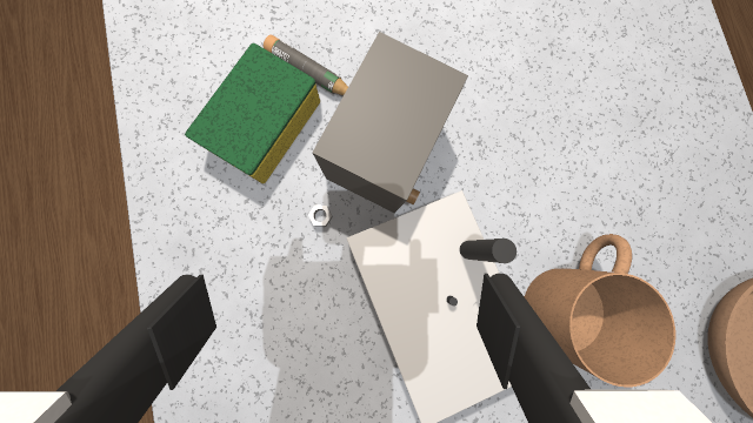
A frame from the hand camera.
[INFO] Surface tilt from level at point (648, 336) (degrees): 90 degrees
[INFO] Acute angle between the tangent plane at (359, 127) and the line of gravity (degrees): 90 degrees
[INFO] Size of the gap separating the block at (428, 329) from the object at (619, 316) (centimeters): 1.5 centimetres
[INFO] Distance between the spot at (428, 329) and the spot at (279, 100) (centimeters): 23.6 centimetres
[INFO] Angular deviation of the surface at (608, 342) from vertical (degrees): 1 degree
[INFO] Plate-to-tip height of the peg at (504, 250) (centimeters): 6.6 centimetres
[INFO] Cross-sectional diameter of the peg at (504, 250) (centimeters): 1.7 centimetres
